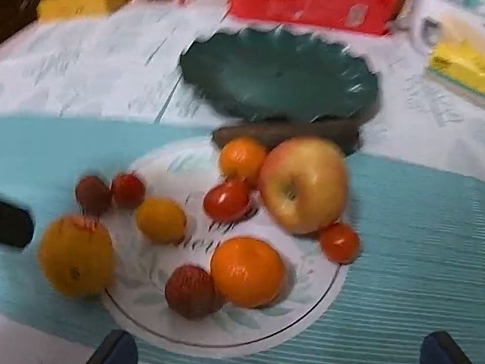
1. Say the depth of the apple. Report lengths in m. Just the number.
0.222
2. Say the depth of the dark green scalloped plate. Report lengths in m. Just the number.
0.401
3. Can you estimate how wide the apple actually is (m)? Just the number.
0.061
4. Estimate the distance that separates the dark green scalloped plate at 253,74 and the apple at 305,174. Report lengths in m. Just the number.
0.241
